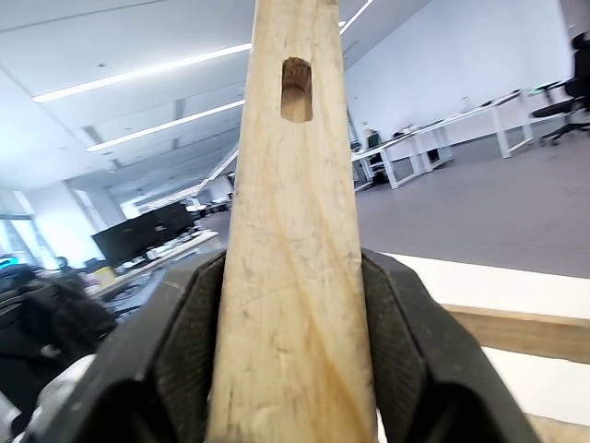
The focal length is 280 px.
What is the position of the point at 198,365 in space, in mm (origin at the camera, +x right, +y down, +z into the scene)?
(-22, 29, 64)

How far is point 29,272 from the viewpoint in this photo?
99.5 centimetres

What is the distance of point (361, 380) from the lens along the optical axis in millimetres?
66

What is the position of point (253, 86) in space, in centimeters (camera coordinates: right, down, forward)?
(-1.4, -5.1, 9.5)

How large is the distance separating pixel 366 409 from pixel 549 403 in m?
0.295

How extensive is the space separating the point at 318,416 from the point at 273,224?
0.048m

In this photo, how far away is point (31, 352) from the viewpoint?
0.841 meters

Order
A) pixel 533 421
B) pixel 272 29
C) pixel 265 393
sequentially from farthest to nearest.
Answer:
pixel 533 421 → pixel 272 29 → pixel 265 393

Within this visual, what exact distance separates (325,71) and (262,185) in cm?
5.1

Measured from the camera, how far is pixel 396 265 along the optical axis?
0.235 ft

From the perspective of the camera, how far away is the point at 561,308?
0.329 metres

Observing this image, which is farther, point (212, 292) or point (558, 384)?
point (558, 384)

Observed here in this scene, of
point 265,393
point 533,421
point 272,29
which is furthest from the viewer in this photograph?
point 533,421

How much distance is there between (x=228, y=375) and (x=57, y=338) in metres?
1.141

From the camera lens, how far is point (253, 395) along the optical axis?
63 millimetres

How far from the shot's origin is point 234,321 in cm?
6.9

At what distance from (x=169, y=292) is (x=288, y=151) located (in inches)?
2.10

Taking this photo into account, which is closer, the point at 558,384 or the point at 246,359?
the point at 246,359

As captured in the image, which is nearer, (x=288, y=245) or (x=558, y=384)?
(x=288, y=245)

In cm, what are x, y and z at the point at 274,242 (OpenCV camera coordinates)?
(-0.5, 0.1, 7.7)

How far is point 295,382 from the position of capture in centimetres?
6.4

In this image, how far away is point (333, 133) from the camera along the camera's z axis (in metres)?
0.092
